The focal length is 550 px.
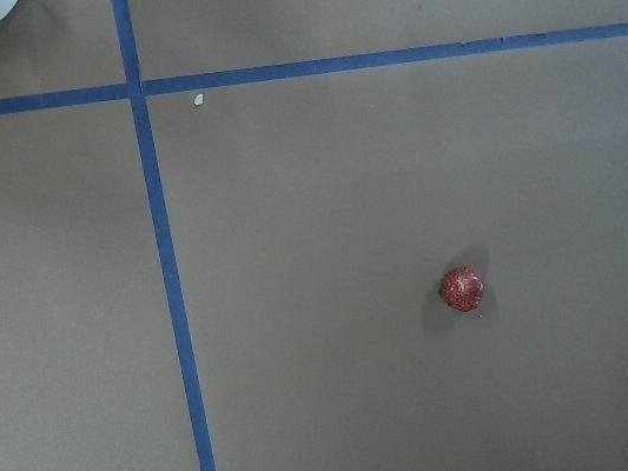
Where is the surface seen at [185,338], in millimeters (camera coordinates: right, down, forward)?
(-86, 69, 372)

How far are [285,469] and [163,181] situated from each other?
21.6 centimetres

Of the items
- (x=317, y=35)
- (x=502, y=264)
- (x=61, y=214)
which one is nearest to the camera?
(x=61, y=214)

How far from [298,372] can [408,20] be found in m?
0.262

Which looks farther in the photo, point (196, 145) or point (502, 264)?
point (502, 264)

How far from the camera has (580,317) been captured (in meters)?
0.420

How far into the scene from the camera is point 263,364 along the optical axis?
381mm

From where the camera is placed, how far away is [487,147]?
403 millimetres

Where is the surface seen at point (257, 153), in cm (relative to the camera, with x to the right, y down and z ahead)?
(-3.9, -5.6, 37.5)

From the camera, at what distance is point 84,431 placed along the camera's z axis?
0.363m

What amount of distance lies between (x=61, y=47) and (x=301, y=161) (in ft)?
0.554

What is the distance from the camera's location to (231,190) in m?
0.373

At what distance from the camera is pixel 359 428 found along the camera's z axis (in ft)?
1.292

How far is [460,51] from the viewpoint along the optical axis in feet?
1.301

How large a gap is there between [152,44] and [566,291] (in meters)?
0.349

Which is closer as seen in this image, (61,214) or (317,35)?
(61,214)

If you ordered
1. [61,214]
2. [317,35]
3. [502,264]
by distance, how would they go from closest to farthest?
[61,214]
[317,35]
[502,264]

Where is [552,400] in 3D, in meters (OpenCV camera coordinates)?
(0.184, 0.128, 0.419)

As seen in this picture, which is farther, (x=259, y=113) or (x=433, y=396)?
(x=433, y=396)

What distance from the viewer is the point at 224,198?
14.67 inches

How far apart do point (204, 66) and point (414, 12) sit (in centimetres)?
15.4

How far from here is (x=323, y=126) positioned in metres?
0.382

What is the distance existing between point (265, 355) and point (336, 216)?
0.355 feet
